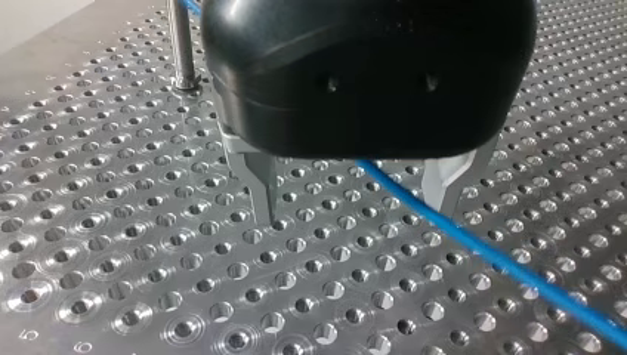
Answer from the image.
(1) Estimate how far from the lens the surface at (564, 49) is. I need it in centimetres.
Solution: ~39.9 cm.
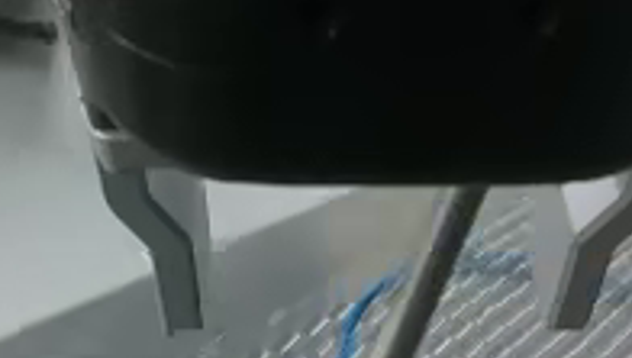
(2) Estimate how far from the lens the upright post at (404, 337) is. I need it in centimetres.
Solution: ~26.0 cm.
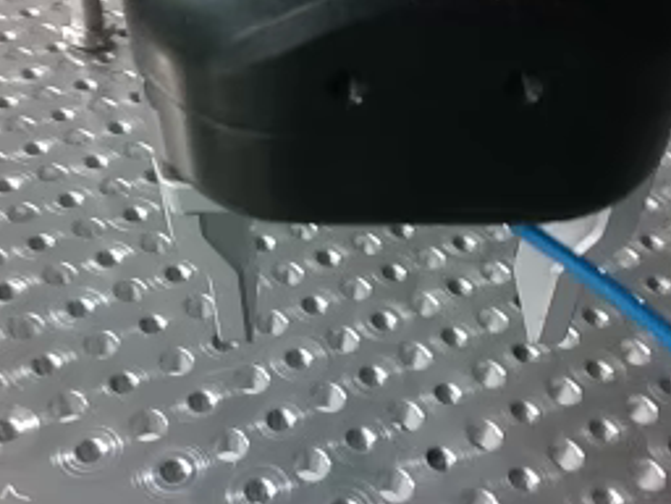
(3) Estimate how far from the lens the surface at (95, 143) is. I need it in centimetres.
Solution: ~26.5 cm.
